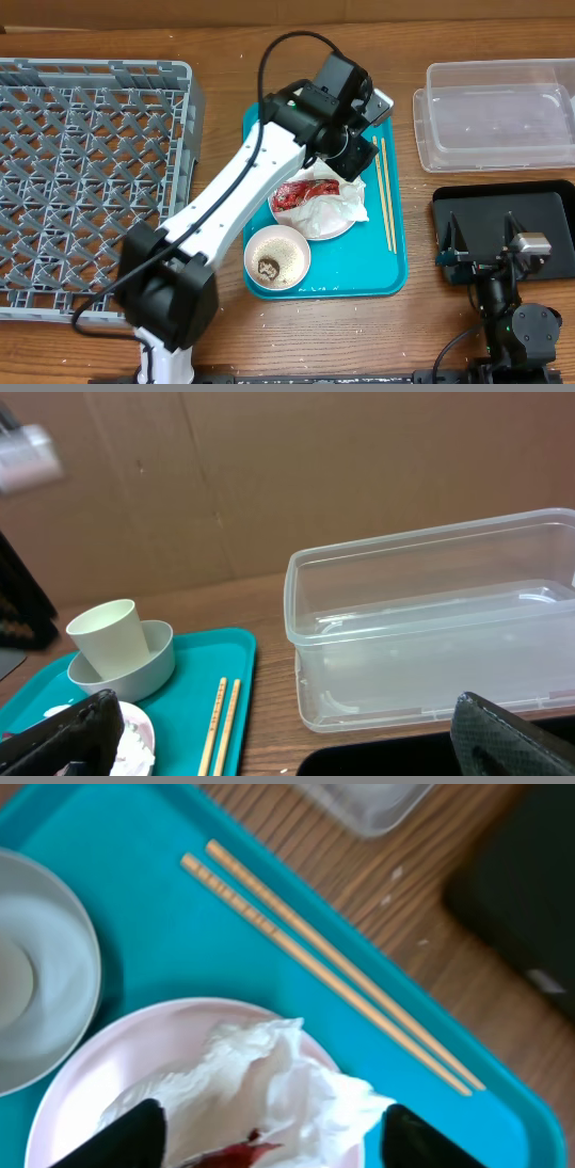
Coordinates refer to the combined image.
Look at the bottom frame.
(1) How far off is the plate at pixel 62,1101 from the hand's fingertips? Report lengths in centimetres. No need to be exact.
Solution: 17 centimetres
